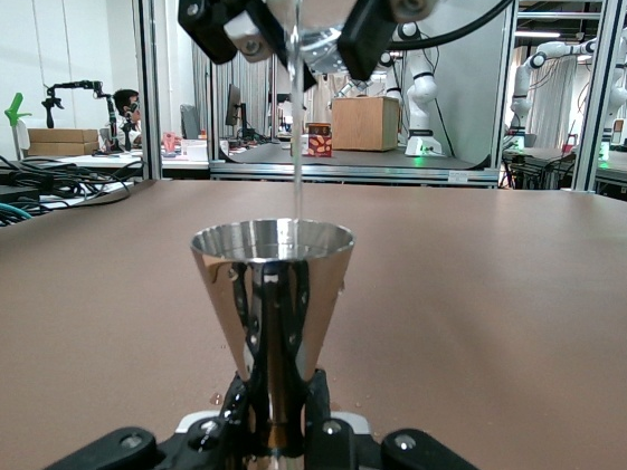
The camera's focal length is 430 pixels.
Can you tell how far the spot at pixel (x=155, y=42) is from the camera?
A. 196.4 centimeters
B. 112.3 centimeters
B

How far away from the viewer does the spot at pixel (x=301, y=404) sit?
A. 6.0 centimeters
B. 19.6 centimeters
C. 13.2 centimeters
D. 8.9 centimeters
C

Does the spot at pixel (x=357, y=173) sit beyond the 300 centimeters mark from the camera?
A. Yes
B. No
B

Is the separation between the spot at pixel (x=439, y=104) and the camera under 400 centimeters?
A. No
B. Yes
B

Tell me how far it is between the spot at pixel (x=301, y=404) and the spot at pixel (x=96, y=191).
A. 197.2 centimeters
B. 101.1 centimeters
B

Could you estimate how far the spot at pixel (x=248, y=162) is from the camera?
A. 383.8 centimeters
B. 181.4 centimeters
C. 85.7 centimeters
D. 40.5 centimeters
B

